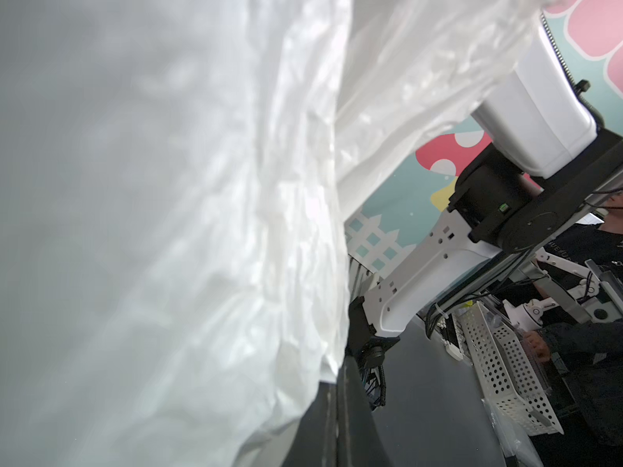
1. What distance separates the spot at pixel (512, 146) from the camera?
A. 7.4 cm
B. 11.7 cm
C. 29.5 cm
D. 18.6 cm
D
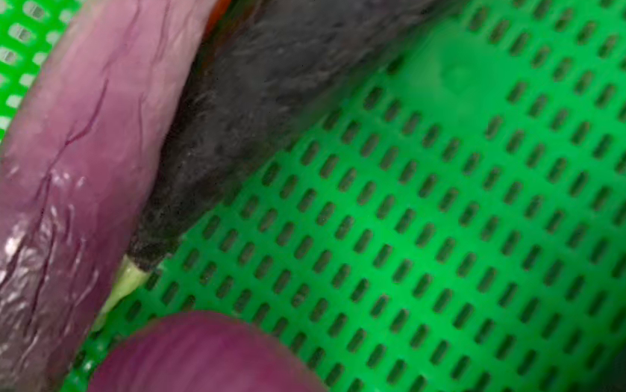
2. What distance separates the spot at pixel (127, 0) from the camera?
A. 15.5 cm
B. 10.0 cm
B
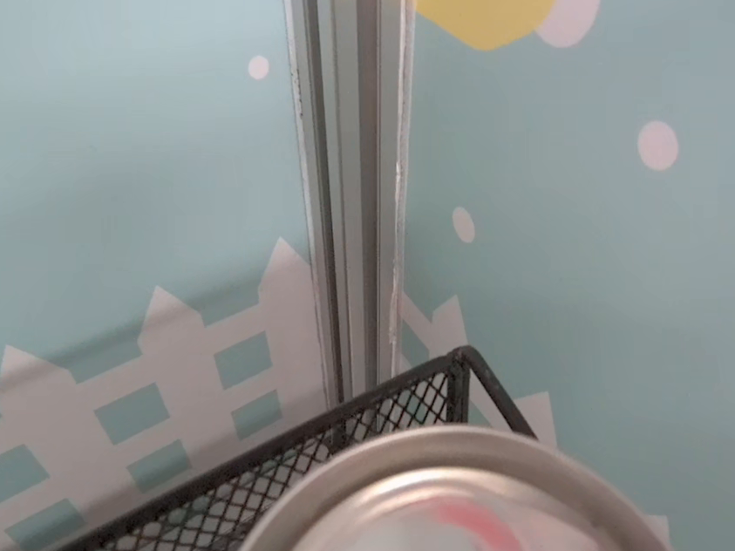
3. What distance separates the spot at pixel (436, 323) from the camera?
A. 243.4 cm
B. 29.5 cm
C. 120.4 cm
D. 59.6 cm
B
